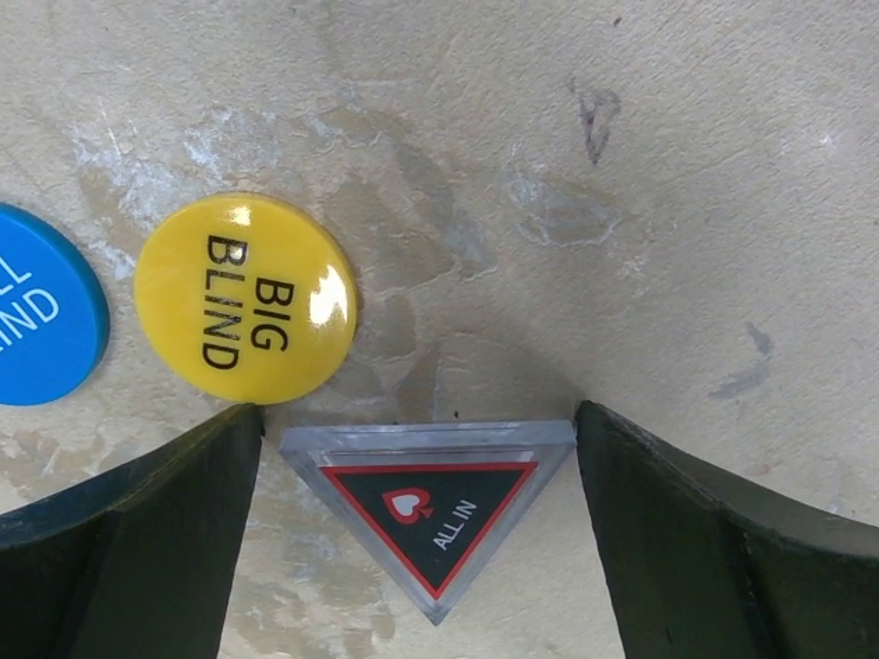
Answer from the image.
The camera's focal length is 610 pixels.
| required jaw opening for the yellow token @ (244, 277) | 5 cm |
| sensor-to-triangular token @ (429, 486) distance | 15 cm |
